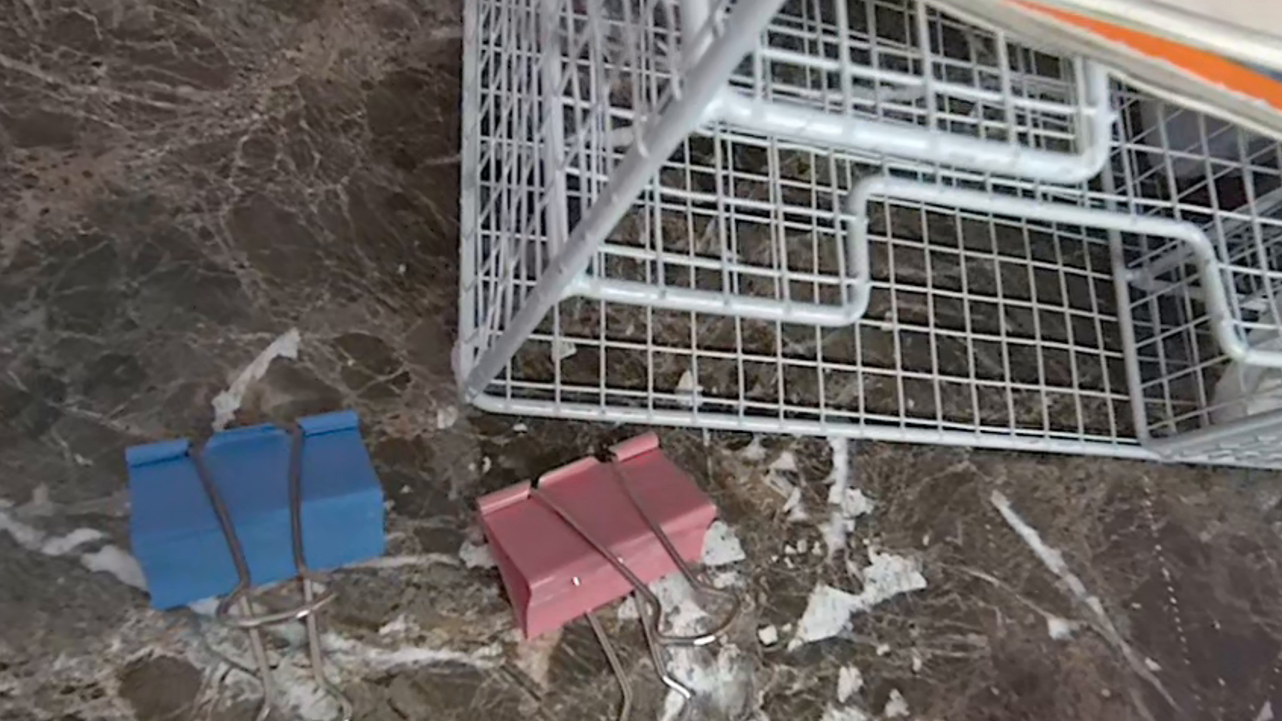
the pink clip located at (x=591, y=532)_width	3.4 cm
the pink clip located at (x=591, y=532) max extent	5.2 cm
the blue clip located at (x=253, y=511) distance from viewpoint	21.5 cm
